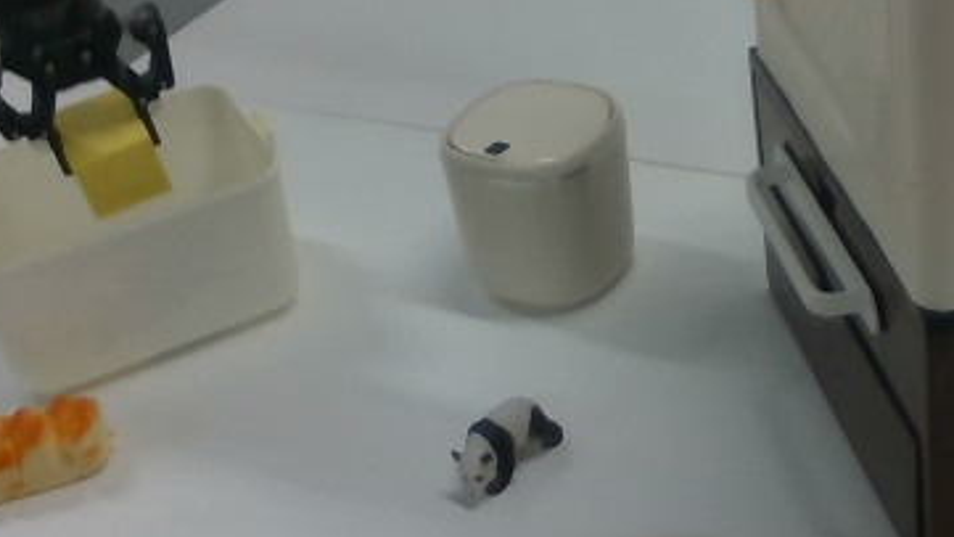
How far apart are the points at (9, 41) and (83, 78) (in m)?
0.064
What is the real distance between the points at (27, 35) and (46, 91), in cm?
5.8
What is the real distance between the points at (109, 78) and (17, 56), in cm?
6.4
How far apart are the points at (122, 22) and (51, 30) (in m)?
0.064
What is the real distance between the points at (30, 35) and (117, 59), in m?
0.090
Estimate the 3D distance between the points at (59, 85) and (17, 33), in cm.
6.5
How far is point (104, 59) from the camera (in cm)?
113.7
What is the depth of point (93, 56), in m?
1.131
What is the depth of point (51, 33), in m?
1.088
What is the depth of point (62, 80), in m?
1.141
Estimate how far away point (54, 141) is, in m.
1.168
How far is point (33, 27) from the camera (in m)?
1.083
